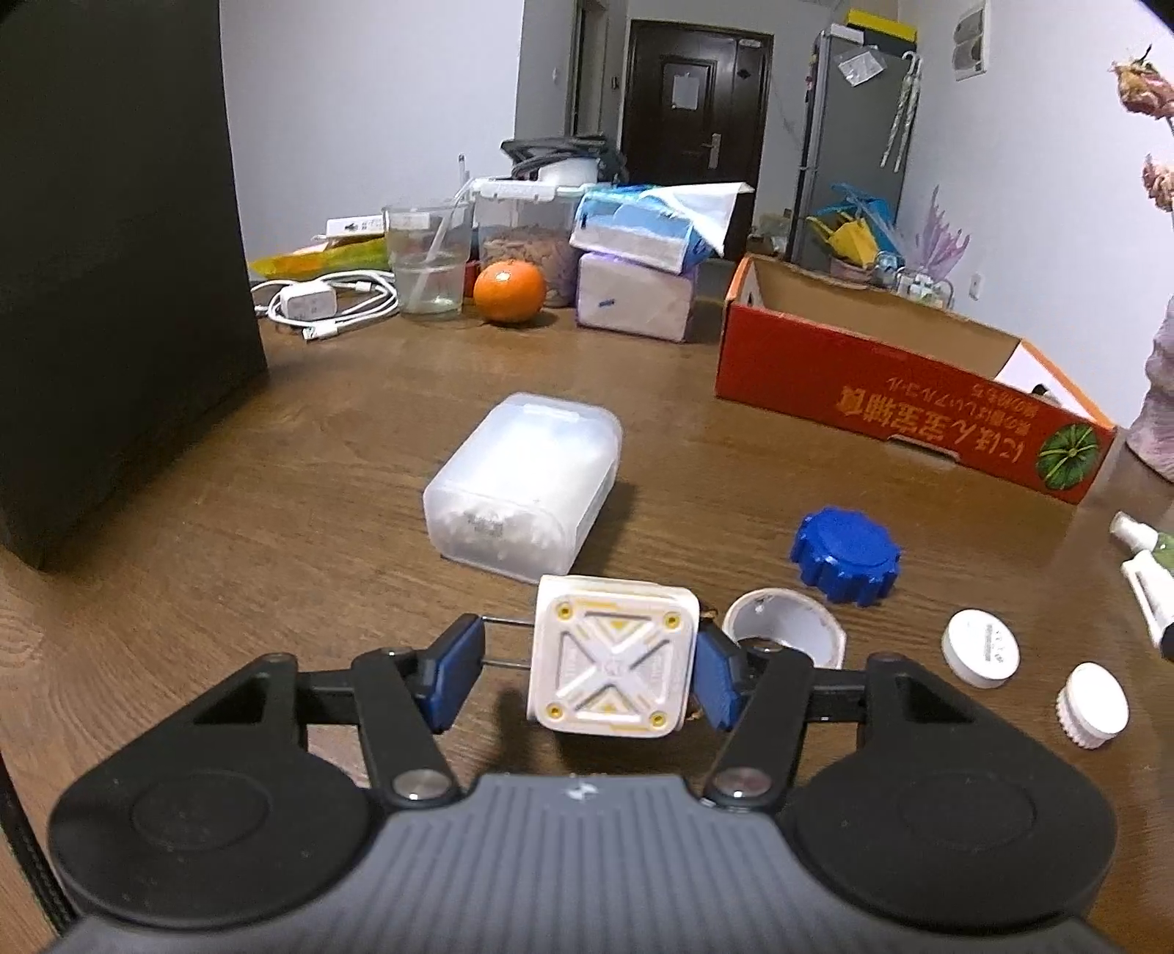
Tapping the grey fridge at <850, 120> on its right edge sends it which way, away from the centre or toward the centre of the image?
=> toward the centre
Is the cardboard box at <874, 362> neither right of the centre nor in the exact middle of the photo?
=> no
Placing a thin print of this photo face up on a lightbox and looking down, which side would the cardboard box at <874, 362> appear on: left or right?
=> right
